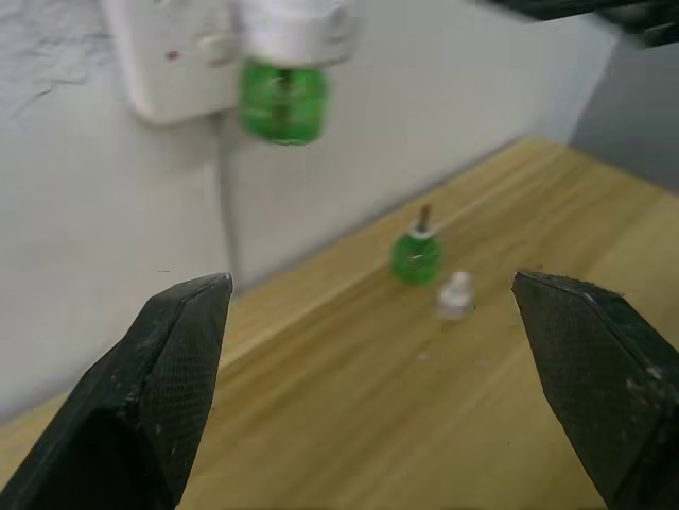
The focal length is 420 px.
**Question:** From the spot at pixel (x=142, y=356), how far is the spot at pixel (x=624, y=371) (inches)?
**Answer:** roughly 2.9 in

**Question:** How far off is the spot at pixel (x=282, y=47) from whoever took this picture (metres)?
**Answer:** Looks like 0.176 m.

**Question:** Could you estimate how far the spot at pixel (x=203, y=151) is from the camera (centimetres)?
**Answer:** The depth is 26.8 cm.

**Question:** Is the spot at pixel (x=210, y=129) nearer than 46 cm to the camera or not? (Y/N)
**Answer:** Y

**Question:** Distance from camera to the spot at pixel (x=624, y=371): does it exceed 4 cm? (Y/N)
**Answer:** Y

